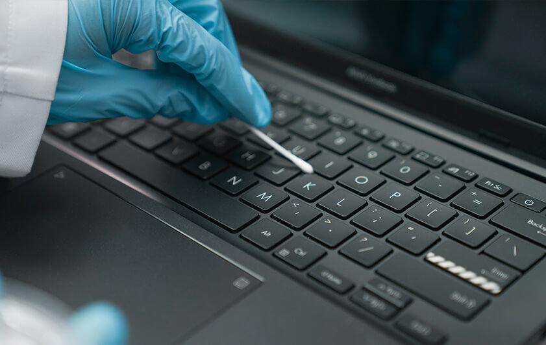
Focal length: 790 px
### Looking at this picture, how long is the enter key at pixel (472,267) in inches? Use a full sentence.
Judging from the image, the enter key at pixel (472,267) is about 1.4 inches long.

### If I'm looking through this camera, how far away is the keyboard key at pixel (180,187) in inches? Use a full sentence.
Relative to the camera, the keyboard key at pixel (180,187) sits at a depth of 14.8 inches.

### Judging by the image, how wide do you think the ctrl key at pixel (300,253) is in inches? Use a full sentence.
The true width of the ctrl key at pixel (300,253) is 0.5 inches.

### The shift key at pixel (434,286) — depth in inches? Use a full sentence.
Seen from the camera, the shift key at pixel (434,286) lies at a depth of 12.4 inches.

